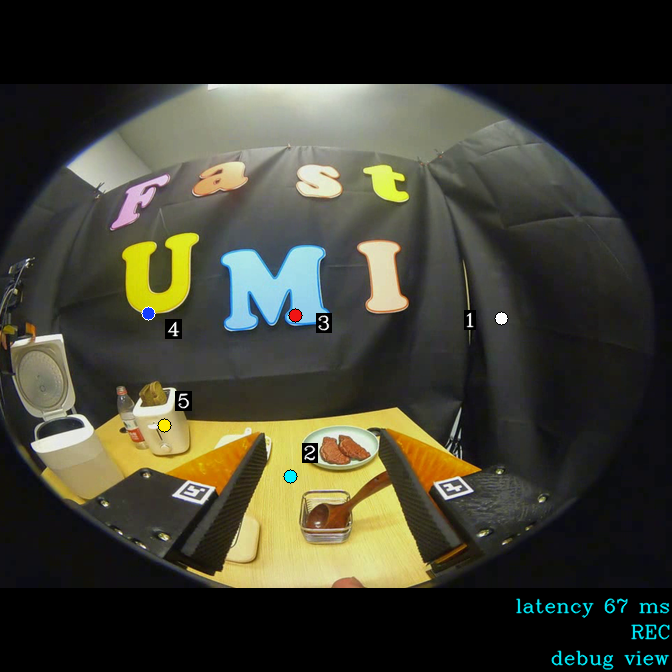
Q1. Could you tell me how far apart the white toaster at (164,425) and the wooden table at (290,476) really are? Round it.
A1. 34 centimetres

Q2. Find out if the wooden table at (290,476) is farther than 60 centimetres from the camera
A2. no

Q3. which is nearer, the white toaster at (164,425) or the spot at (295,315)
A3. the white toaster at (164,425)

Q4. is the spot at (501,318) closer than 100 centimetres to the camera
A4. yes

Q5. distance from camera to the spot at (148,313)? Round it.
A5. 59 centimetres

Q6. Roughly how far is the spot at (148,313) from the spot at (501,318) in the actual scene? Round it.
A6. 128 centimetres

